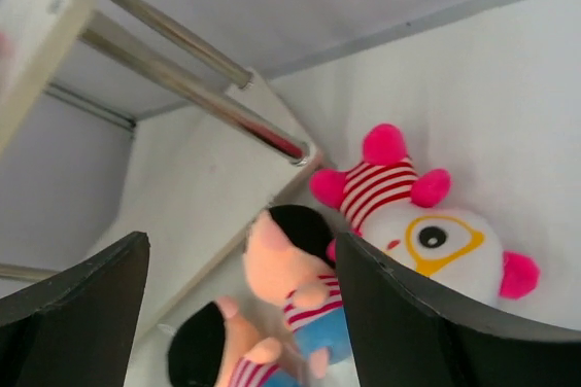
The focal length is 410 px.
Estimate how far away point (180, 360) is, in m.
0.434
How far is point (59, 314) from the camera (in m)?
0.078
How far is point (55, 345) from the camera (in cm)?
7.5
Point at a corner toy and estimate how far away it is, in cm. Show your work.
Pixel: (288, 273)
Edges: (280, 206), (306, 357)
Apparent span = sqrt((306 - 280)^2 + (357 - 206)^2) = 153 px
Real span: about 14.5 cm
Depth = focal length * real span / apparent span = 410 * 14.5 / 153 = 38.9 cm
